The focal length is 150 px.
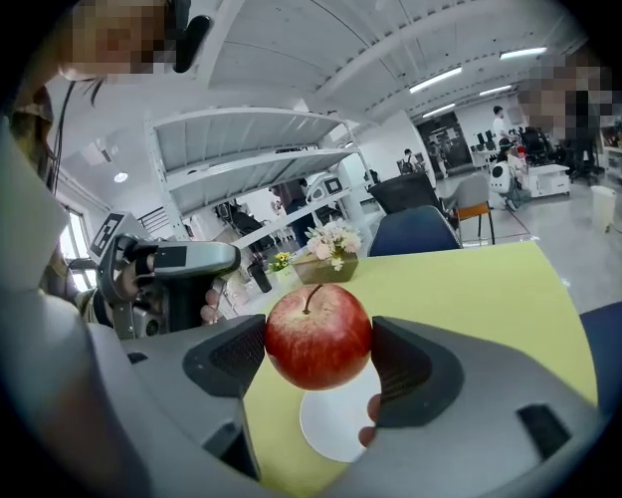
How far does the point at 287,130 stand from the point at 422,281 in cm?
176.0

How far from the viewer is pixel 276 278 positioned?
1.036 meters

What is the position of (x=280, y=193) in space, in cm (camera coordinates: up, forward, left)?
(77.2, 201.5, 43.5)

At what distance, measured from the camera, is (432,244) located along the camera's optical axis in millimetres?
537

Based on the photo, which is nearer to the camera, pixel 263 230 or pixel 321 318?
pixel 321 318

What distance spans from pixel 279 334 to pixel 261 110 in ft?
4.608

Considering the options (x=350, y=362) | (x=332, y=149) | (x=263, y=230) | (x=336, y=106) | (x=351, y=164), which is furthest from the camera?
(x=351, y=164)

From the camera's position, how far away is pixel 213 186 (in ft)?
2.884

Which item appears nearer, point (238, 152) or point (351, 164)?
point (238, 152)

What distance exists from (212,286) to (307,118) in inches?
67.60

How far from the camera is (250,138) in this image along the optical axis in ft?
3.919

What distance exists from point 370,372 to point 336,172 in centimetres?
229.2

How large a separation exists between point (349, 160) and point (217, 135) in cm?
530.1

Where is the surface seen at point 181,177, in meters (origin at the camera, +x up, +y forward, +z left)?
(0.355, 0.586, 0.659)

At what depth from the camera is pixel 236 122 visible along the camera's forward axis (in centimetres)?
86.3

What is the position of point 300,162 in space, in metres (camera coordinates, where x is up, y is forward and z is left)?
(0.787, 1.262, 0.104)

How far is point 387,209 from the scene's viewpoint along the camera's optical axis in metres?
1.146

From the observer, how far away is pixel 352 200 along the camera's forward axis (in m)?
2.165

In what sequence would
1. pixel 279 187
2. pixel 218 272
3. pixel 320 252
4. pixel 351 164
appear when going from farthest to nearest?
pixel 351 164 → pixel 279 187 → pixel 320 252 → pixel 218 272

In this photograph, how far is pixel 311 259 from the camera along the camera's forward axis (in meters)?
0.518

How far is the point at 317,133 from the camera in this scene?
1.684 meters

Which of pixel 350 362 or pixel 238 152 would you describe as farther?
pixel 238 152

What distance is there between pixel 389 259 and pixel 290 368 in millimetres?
476
